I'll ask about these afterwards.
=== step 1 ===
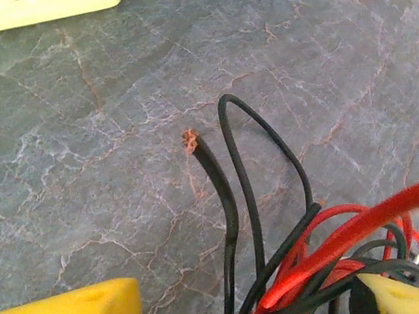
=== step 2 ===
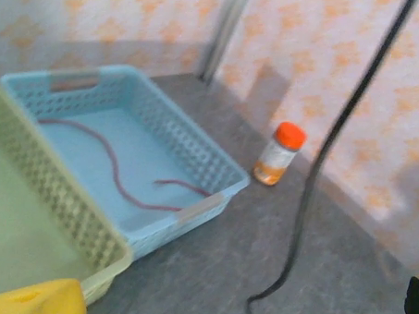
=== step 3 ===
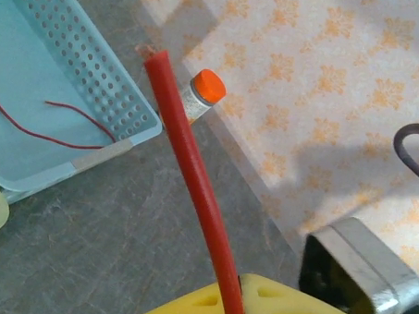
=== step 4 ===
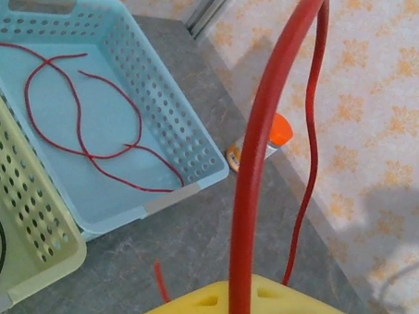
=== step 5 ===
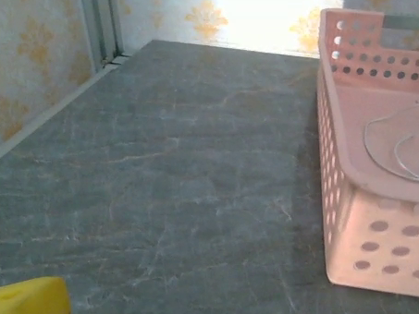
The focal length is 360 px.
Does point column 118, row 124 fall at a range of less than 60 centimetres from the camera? Yes.
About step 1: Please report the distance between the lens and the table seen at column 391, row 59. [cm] 24.3 centimetres.
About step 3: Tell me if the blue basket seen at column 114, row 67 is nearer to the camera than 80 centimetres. Yes.
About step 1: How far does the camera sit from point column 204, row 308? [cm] 14.3 centimetres.
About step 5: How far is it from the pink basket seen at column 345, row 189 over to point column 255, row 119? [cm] 19.2 centimetres.
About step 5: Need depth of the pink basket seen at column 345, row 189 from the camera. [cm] 16.0 centimetres.
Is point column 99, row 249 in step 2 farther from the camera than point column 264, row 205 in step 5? Yes.
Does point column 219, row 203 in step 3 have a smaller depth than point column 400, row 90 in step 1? No.
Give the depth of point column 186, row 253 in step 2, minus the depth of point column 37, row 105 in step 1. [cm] 33.3 centimetres.
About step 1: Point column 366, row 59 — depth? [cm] 23.3 centimetres.
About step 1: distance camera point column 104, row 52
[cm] 16.7 centimetres.
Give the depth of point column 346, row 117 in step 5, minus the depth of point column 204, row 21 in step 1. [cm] 14.8 centimetres.
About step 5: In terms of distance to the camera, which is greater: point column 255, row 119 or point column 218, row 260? Point column 255, row 119.
